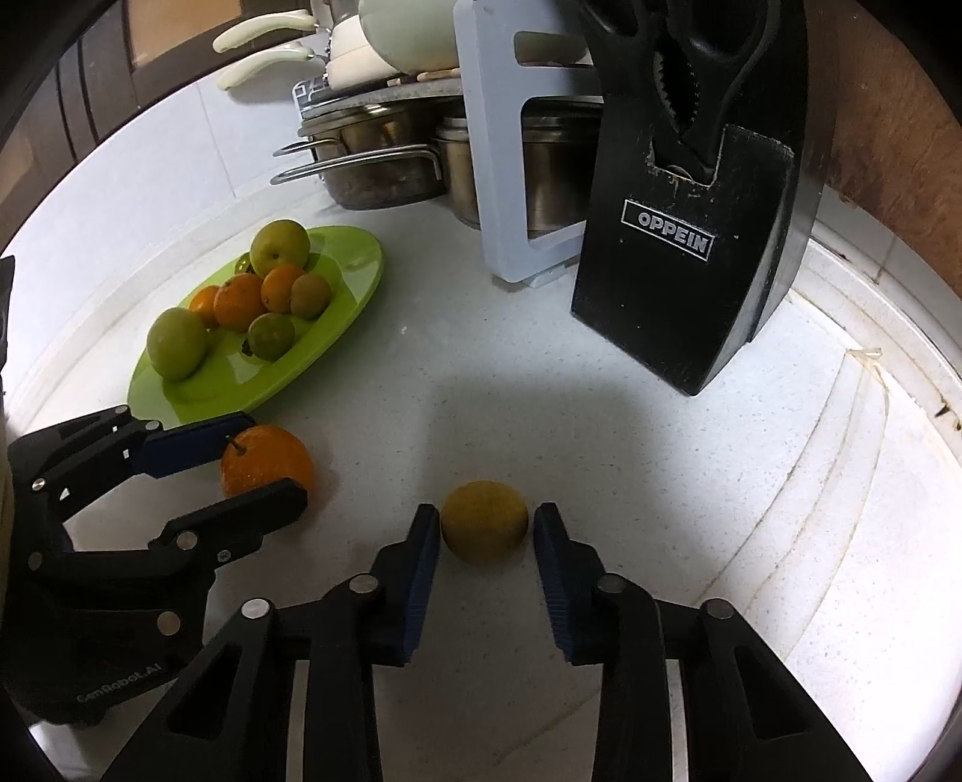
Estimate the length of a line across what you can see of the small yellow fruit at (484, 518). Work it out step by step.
Real size ≈ 2.7 cm
Endpoints: (478, 480), (492, 563)
Size in the image = √((492 − 478)² + (563 − 480)²) = 84 px
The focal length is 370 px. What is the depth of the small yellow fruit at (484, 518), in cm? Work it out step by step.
Depth = focal length × real size / size in the image = 370 × 2.7 / 84 = 11.9 cm
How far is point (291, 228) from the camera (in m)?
0.22
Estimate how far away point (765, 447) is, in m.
0.14
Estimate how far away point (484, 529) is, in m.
0.11
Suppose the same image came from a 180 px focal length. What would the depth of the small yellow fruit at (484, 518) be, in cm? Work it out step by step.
Depth = focal length × real size / size in the image = 180 × 2.7 / 84 = 5.8 cm
